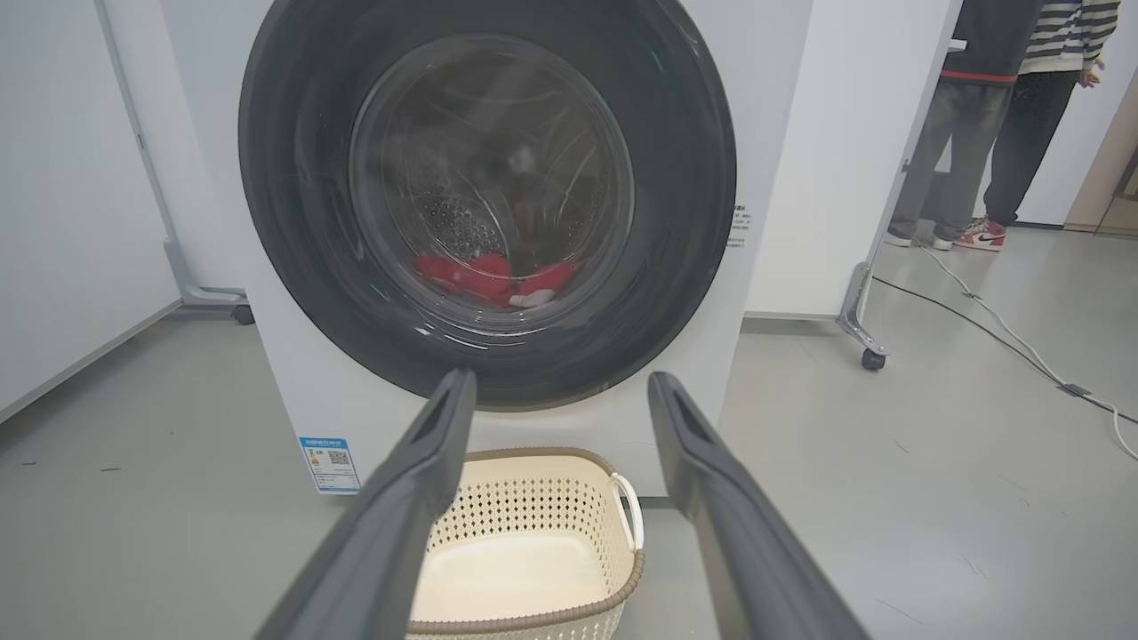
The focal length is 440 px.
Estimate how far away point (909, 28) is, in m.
0.842
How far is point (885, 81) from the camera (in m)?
0.903
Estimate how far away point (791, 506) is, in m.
0.702
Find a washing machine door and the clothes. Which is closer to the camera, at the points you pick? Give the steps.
Washing machine door: at (684, 223), depth ~ 43.0 cm
Clothes: at (484, 277), depth ~ 56.1 cm
Comparison: 43.0 < 56.1
Answer: washing machine door
